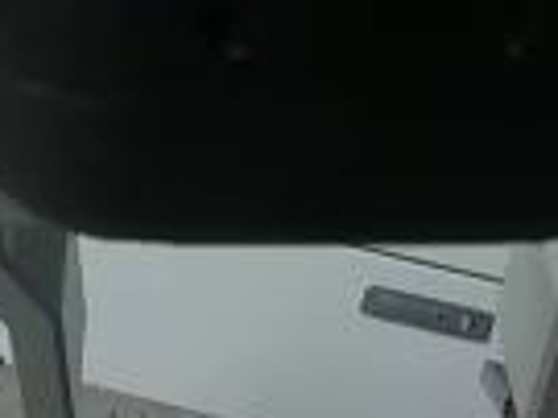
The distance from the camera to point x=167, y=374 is 1145 mm.
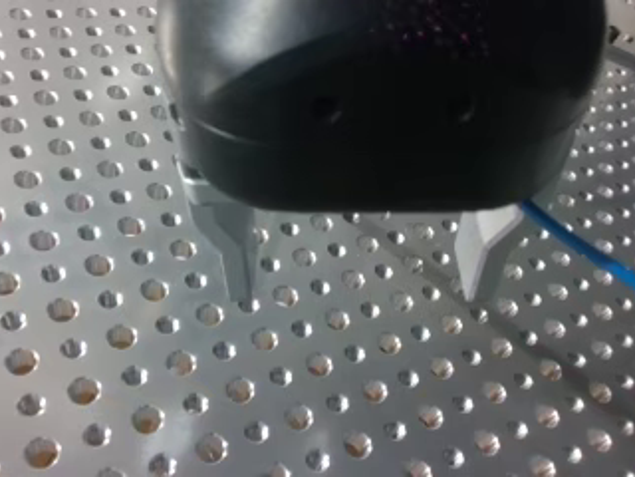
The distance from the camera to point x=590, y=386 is 225 mm.
